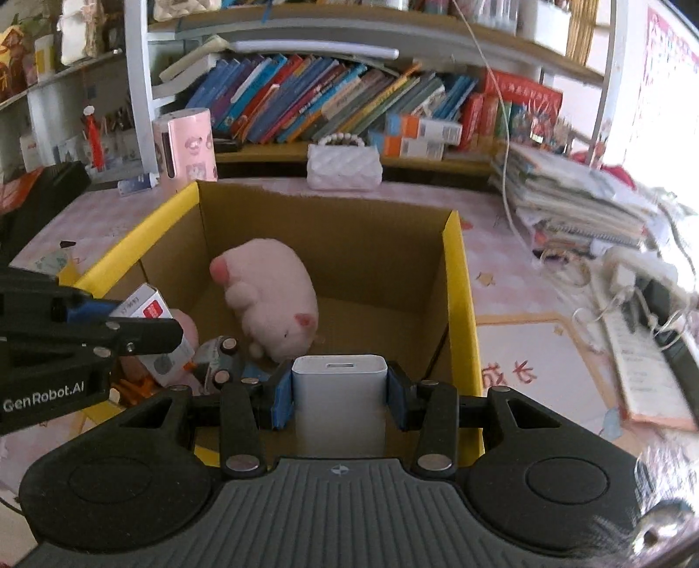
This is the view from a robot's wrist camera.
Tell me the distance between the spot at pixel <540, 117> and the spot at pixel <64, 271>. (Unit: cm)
86.1 cm
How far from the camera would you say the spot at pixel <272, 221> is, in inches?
11.0 in
